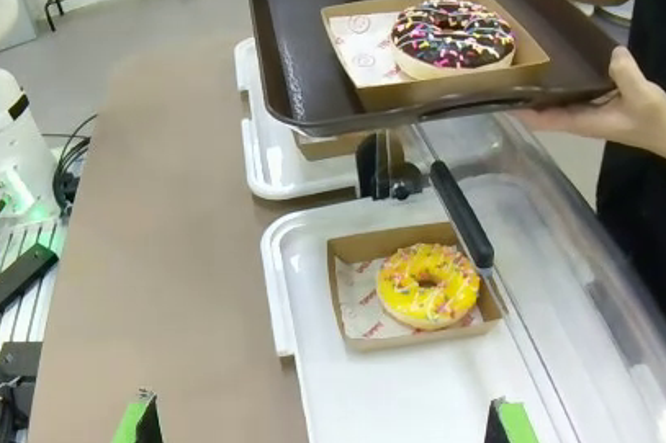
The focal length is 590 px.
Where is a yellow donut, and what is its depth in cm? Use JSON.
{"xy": [429, 283], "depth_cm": 53.6}
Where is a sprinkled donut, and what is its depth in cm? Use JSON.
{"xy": [441, 36], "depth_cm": 41.4}
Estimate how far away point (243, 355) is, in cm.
54.8
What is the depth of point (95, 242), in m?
0.701
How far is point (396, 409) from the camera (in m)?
0.474
